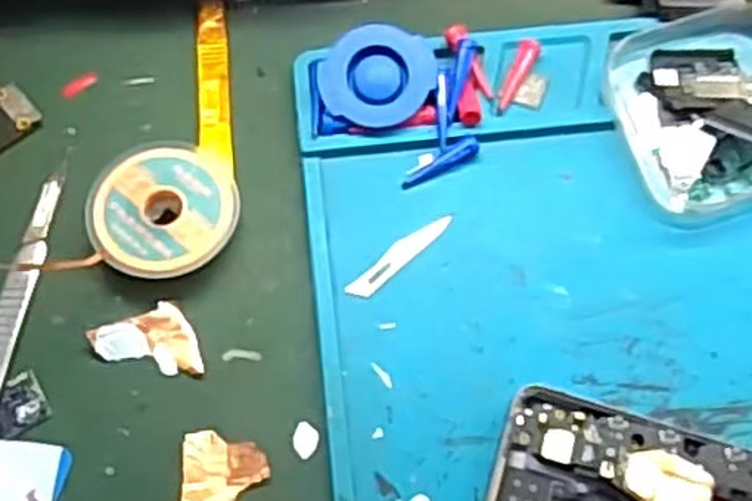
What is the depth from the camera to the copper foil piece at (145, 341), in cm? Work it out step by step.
Edge pixels: (86, 339), (198, 339)
True size across the line of sight ≈ 3.3 cm
Size in pixels = 198 − 86 = 112 px
Focal length ≈ 920 px
Depth = focal length × true size ÷ size in pixels = 920 × 3.3 ÷ 112 = 27.1 cm
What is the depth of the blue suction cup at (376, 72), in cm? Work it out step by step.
Edge pixels: (316, 76), (437, 76)
True size across the line of sight ≈ 4.0 cm
Size in pixels = 437 − 316 = 121 px
Depth = focal length × true size ÷ size in pixels = 920 × 4.0 ÷ 121 = 30.4 cm
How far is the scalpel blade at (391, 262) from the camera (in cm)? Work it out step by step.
Edge pixels: (354, 297), (447, 216)
True size across the line of sight ≈ 3.8 cm
Size in pixels = √((447 − 354)² + (297 − 216)²) = 123 px
Depth = focal length × true size ÷ size in pixels = 920 × 3.8 ÷ 123 = 28.4 cm
